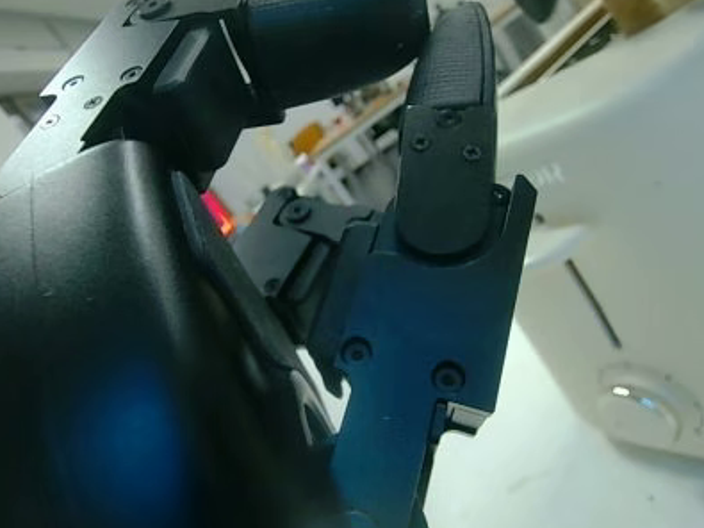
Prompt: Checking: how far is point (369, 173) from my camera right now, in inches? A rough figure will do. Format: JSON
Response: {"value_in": 115}

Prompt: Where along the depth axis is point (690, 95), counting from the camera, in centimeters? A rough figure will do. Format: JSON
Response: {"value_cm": 15}

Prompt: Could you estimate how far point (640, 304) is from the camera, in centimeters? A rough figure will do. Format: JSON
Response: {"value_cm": 18}

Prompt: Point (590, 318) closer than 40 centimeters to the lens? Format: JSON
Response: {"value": true}

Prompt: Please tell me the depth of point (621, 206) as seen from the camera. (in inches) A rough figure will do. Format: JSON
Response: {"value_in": 7}

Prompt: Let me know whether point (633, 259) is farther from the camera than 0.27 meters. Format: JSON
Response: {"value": false}

